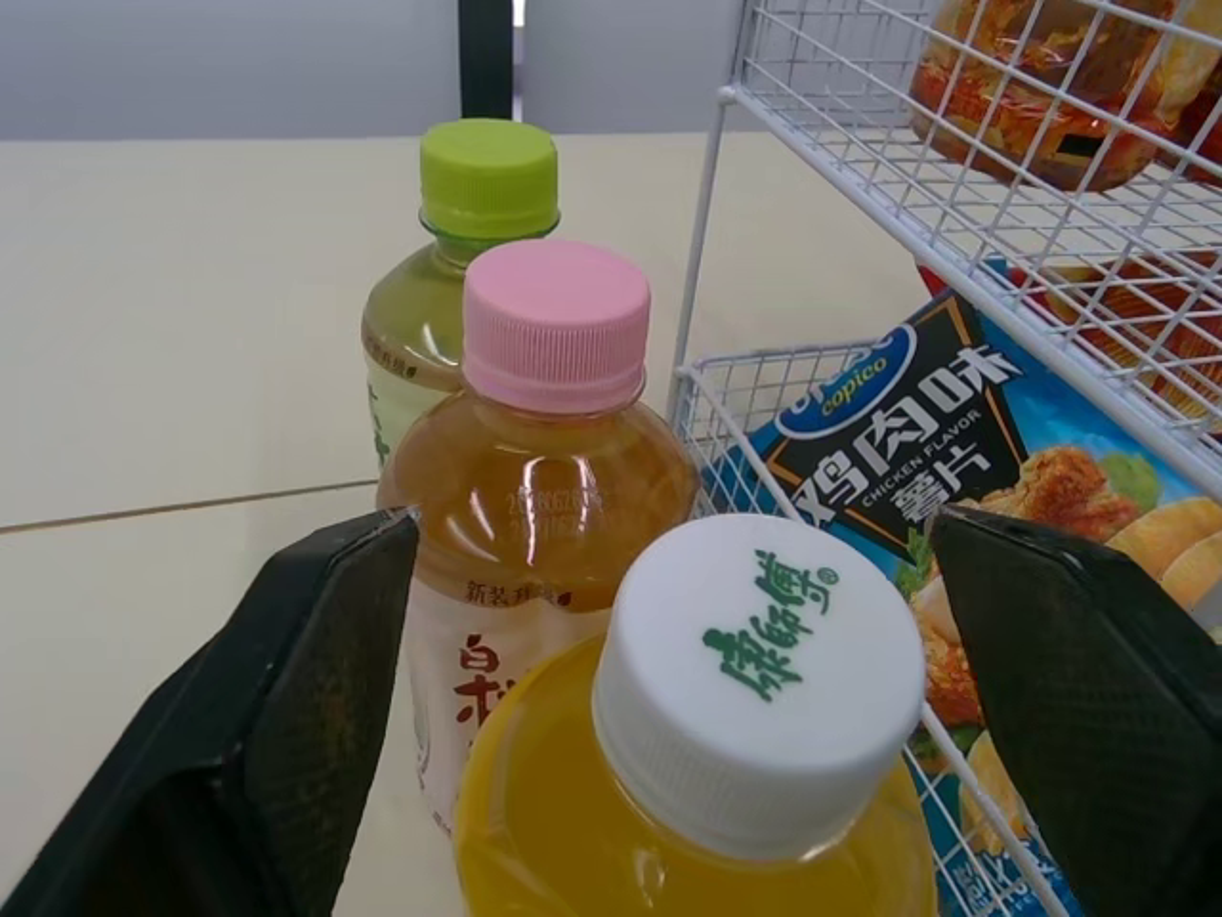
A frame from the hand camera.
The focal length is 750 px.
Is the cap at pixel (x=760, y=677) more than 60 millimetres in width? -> no
